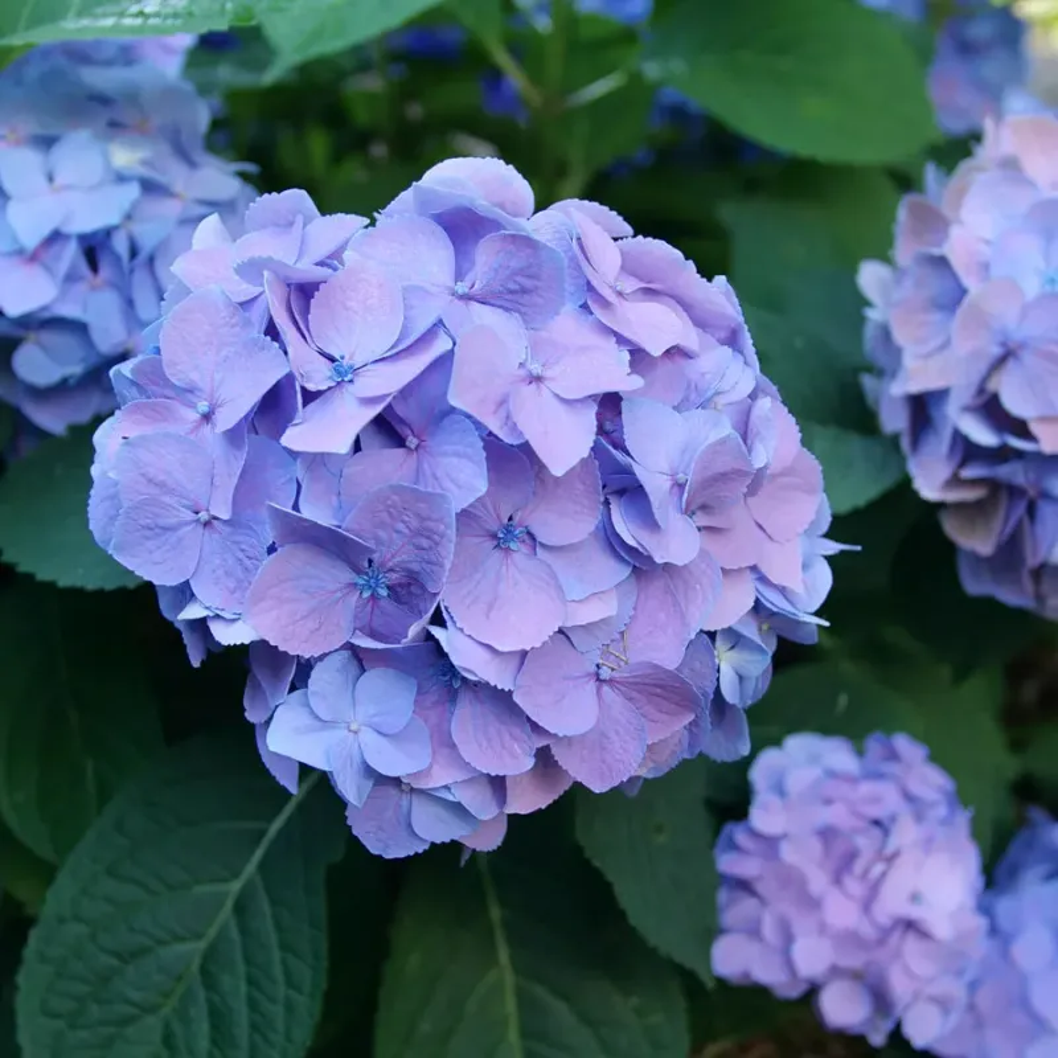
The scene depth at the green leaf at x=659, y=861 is 0.46 m.
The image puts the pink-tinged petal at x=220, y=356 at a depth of 0.37 m.
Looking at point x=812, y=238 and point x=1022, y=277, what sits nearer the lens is point x=1022, y=277.
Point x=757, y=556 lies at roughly 0.40 m from the camera.
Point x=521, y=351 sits 0.37 m from the camera.
